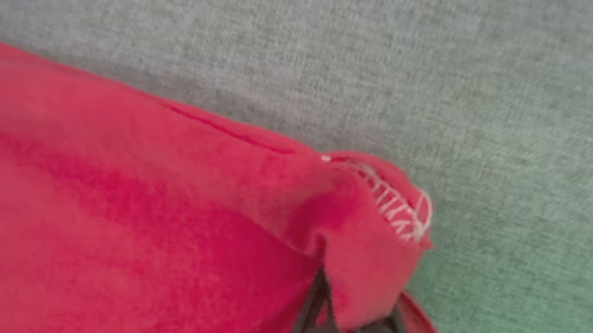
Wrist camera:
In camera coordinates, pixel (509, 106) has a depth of 91 mm.
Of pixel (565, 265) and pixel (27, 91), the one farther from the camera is pixel (27, 91).
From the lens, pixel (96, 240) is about 109 mm away.
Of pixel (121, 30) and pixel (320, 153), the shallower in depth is pixel (320, 153).
